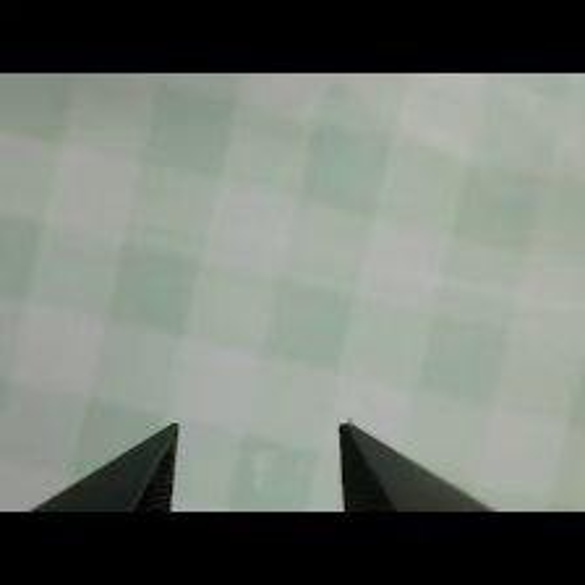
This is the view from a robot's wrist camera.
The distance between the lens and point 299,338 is 30.6 centimeters.
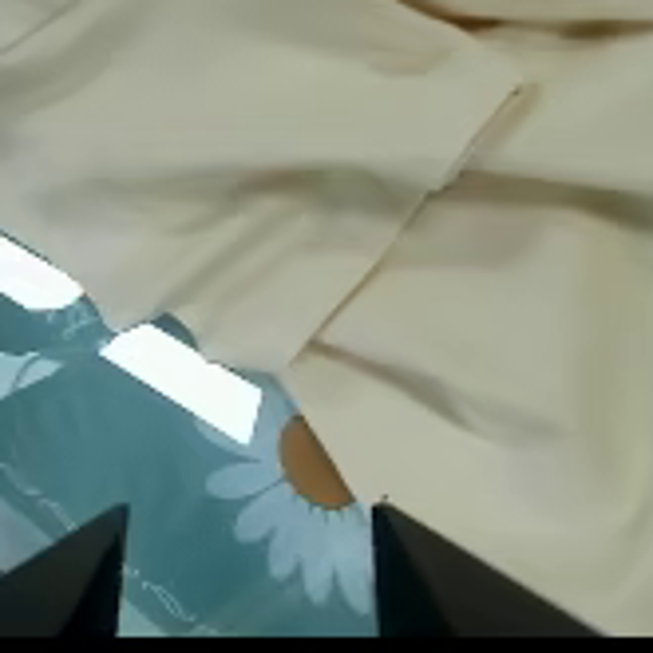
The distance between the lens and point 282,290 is 33.8 centimeters.
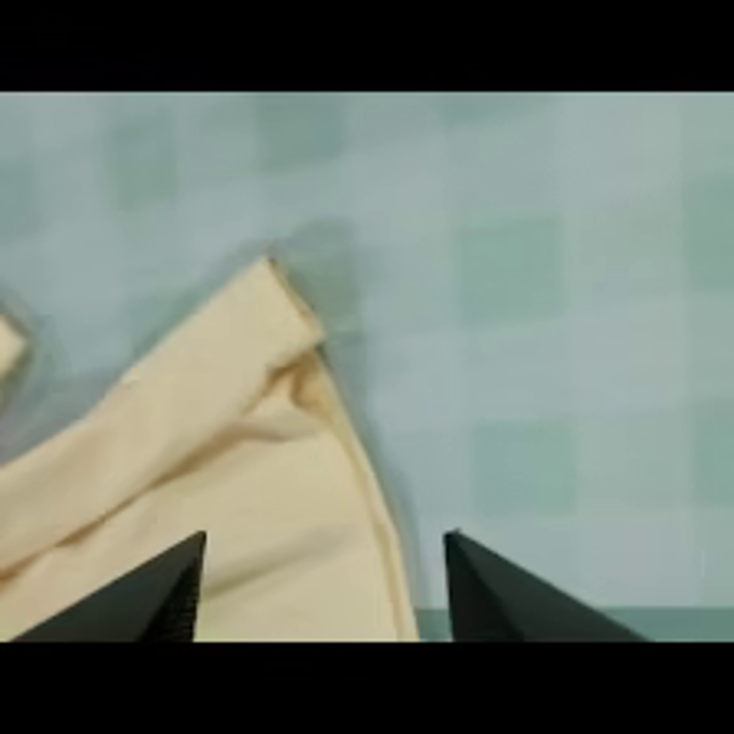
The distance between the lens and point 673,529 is 28.5 centimeters.
